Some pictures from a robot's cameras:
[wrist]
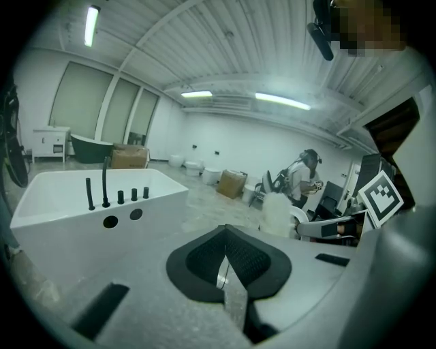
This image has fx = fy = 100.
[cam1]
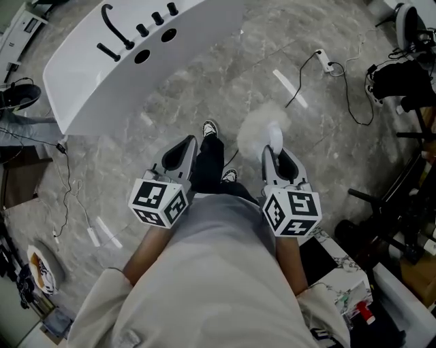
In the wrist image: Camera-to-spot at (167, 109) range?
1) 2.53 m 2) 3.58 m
2)

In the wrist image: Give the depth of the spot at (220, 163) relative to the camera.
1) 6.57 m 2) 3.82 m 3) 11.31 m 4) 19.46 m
2)

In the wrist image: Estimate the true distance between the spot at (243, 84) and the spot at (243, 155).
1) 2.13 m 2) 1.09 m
1)

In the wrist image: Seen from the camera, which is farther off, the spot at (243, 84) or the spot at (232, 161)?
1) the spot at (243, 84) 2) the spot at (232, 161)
2)

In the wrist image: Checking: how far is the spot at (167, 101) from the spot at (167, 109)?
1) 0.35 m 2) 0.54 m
1)

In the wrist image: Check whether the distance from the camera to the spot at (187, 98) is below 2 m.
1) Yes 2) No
2)

